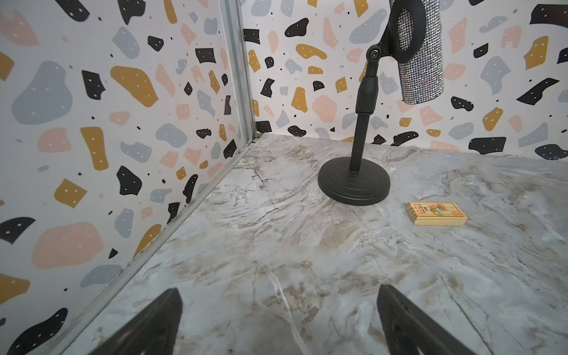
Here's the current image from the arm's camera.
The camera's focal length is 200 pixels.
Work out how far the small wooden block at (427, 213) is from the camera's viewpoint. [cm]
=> 25.6 centimeters from the camera.
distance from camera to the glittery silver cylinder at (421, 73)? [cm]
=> The depth is 21.4 centimeters.
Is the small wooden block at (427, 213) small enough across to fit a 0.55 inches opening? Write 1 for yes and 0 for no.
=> 0
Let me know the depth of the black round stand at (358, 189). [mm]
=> Around 299 millimeters.
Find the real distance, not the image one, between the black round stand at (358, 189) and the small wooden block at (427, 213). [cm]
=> Approximately 8.9 centimeters.
